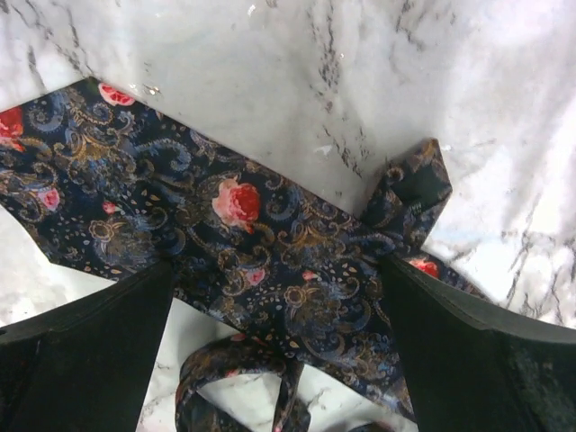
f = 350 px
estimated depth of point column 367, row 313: 15.1 centimeters
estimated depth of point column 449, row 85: 12.1 centimeters
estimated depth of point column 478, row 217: 14.8 centimeters
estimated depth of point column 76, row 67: 11.2 centimeters
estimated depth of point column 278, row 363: 16.2 centimeters
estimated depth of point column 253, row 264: 14.5 centimeters
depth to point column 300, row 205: 13.7 centimeters
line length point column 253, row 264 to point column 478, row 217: 9.6 centimeters
